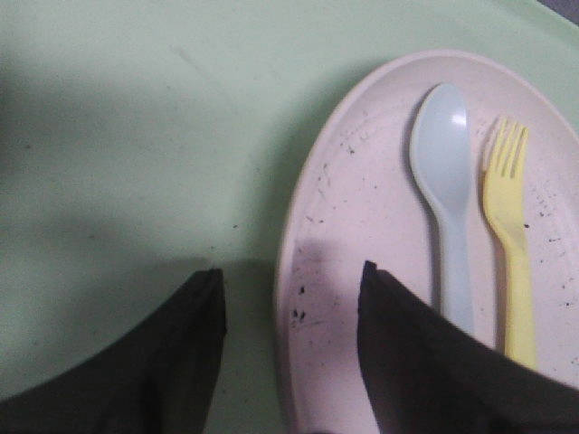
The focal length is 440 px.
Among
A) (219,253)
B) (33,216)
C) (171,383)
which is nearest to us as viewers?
(171,383)

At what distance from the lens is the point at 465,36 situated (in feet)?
0.742

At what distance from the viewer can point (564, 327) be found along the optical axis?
0.218 meters

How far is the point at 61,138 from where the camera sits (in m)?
0.116

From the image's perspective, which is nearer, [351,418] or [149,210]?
[149,210]

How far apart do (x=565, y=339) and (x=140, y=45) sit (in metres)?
0.228

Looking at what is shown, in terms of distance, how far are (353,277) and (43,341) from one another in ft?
0.316

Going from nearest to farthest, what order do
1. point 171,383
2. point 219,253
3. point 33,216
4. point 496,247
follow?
point 171,383 < point 33,216 < point 219,253 < point 496,247

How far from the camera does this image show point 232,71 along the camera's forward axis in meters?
0.147

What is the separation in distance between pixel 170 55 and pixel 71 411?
105mm

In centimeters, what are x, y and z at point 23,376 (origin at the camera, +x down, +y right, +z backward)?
(4.1, -6.1, -10.3)

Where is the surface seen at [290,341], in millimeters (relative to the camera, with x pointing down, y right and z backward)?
(45, 0, -138)

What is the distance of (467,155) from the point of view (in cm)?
19.0

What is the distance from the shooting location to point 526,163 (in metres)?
0.212

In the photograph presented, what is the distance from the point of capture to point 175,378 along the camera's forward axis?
0.083m

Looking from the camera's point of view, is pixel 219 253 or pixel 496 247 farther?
pixel 496 247

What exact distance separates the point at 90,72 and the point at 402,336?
0.105 meters

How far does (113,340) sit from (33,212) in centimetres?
3.8

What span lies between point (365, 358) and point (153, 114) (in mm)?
90

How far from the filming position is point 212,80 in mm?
143

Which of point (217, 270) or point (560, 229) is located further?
point (560, 229)

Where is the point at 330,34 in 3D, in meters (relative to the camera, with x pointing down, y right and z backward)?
(-0.064, 0.016, -0.175)

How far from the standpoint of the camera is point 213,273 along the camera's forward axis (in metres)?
0.117
